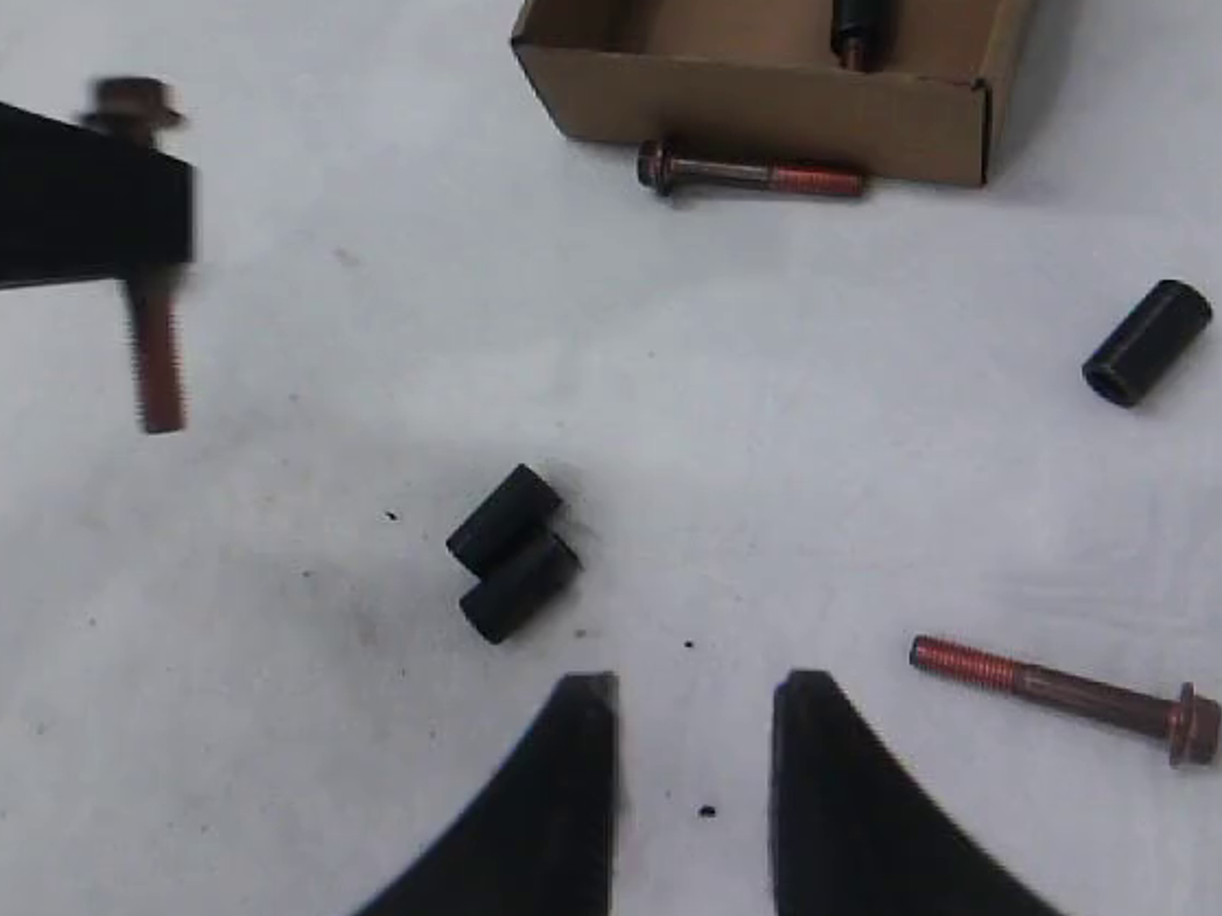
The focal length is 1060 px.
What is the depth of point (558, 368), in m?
0.338
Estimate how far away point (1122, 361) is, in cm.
28.2
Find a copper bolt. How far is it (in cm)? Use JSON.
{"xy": [665, 167], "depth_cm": 34.2}
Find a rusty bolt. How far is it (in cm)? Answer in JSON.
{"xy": [132, 112], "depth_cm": 21.2}
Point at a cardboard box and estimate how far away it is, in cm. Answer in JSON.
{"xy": [656, 22], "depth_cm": 37.0}
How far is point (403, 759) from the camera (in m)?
0.309
